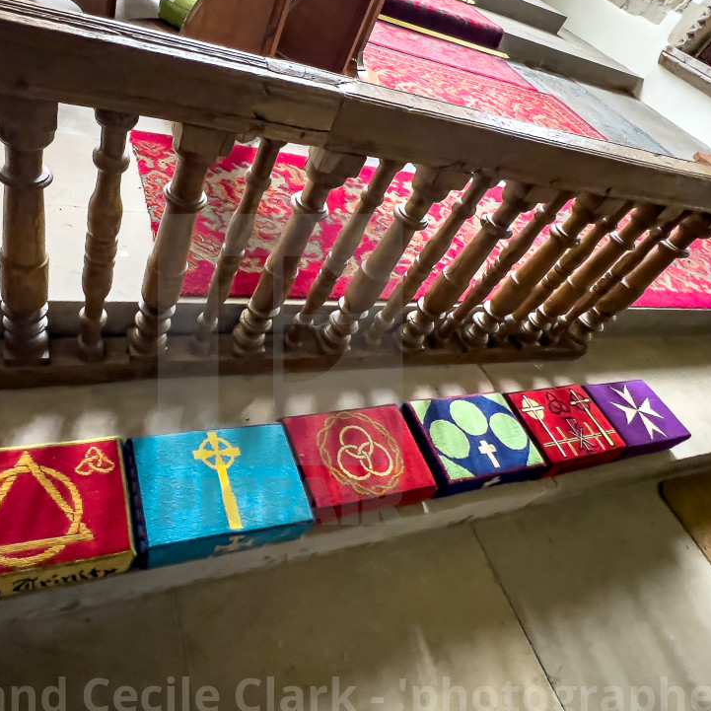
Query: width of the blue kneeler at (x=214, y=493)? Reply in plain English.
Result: Something like 0.3 m.
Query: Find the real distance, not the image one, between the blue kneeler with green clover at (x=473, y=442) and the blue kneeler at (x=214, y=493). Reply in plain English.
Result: 0.7 m or so.
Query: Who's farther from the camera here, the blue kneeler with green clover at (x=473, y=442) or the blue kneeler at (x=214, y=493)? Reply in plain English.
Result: Farther: the blue kneeler with green clover
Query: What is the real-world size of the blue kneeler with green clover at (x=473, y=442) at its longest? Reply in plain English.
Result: My estimate is 0.4 m.
